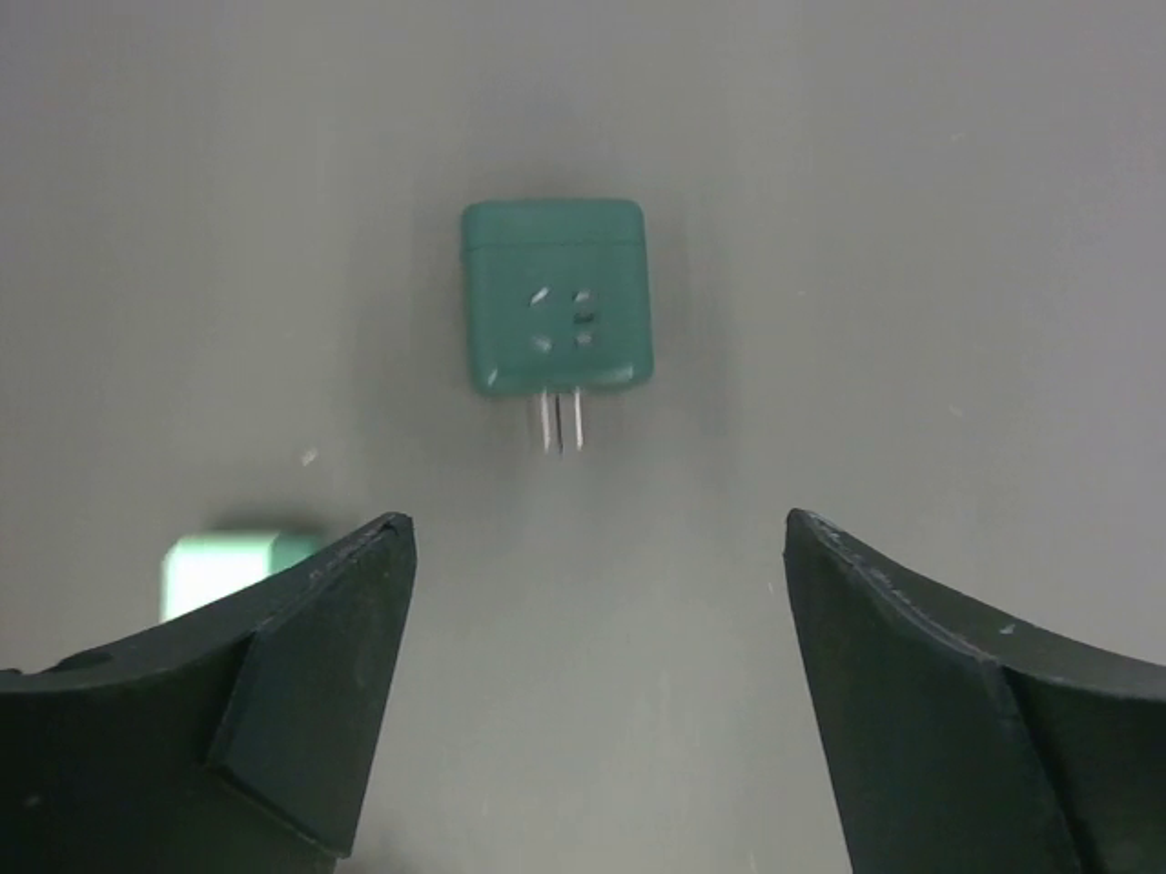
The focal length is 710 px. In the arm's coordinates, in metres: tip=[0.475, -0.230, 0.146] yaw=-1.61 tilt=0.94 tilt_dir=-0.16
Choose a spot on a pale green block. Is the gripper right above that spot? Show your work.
Pale green block: pixel (219, 567)
Going straight down, the gripper lands at: (547, 508)
Error right in the picture ~ -0.107 m
Error up in the picture ~ -0.017 m
Picture right, in the arm's axes = (cos(yaw), sin(yaw)) = (cos(-1.61), sin(-1.61)) = (-0.039, -0.999)
Picture up, in the arm's axes = (-sin(yaw), cos(yaw)) = (0.999, -0.039)
Move = error right * picture right + error up * picture up = -0.107 * (-0.039, -0.999) + (-0.017) * (0.999, -0.039) = (-0.013, 0.108) m
Goal = tip + move = (0.475, -0.230) + (-0.013, 0.108) = (0.462, -0.122) m
Distance to move = sqrt((-0.013)**2 + 0.108**2) = 0.109 m
Lined up (within 0.02 m)? 0.109 >= 0.02, so no
